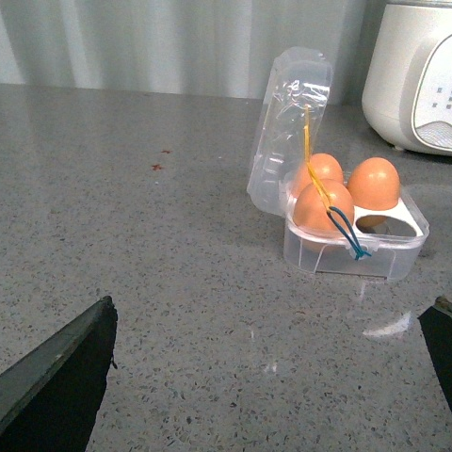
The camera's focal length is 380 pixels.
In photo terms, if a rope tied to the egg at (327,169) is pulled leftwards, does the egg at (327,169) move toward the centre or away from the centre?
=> Toward the centre.
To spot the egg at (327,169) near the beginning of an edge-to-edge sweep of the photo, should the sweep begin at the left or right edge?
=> Right.
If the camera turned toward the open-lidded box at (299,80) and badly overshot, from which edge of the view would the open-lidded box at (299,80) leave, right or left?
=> Left.
